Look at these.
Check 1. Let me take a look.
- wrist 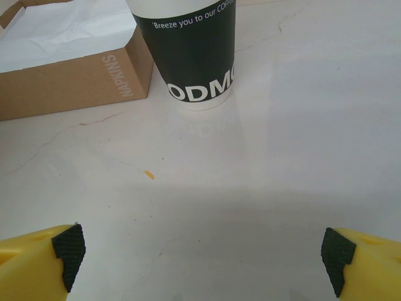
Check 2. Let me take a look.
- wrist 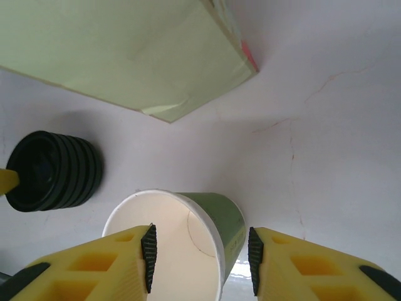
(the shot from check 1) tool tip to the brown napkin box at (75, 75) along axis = 17.1 cm
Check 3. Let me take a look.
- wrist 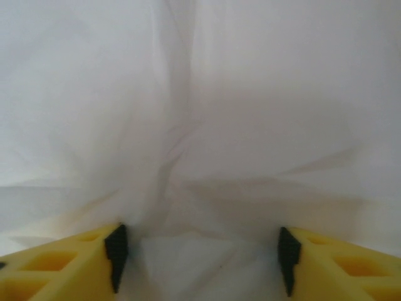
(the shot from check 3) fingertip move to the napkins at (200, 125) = 0.1 cm left / 4.1 cm up / 1.3 cm forward
